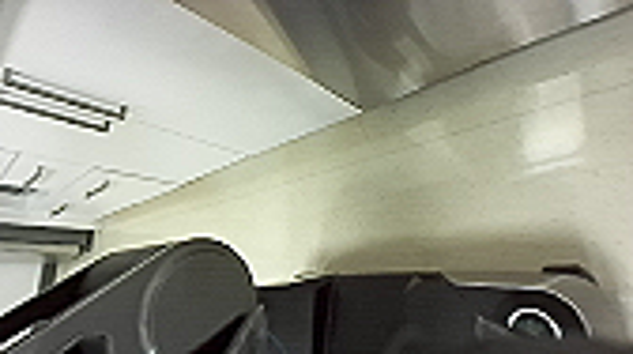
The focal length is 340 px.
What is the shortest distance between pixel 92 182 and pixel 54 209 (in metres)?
0.668

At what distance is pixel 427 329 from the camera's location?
0.505m

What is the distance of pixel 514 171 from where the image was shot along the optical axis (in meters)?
0.734

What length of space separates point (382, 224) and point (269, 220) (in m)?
0.465

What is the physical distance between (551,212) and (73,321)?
779 mm

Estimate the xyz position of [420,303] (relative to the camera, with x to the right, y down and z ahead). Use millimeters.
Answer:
(159, 196, 525)

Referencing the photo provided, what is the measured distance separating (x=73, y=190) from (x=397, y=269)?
144.9cm

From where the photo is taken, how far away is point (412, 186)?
0.868 metres

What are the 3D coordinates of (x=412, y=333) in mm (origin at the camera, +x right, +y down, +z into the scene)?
(145, 240, 518)

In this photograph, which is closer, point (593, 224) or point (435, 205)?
point (593, 224)

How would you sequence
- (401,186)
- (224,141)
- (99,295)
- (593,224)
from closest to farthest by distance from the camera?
(99,295)
(593,224)
(401,186)
(224,141)

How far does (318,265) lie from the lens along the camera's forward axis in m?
1.021

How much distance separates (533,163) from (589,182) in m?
0.101

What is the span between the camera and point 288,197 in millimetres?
1169

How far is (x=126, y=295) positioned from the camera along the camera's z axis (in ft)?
0.867

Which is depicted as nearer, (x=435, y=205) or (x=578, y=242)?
(x=578, y=242)

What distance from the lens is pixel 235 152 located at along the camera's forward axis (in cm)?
115.7

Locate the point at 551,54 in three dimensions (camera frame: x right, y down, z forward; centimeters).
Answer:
(49.6, -26.0, 71.8)

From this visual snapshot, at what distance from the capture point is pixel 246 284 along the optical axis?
32.5cm

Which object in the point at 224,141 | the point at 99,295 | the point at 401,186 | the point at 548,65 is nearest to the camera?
the point at 99,295

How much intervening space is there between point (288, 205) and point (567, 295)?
2.787 ft

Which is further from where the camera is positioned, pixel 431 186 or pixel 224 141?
pixel 224 141

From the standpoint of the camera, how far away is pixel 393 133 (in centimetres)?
93.3
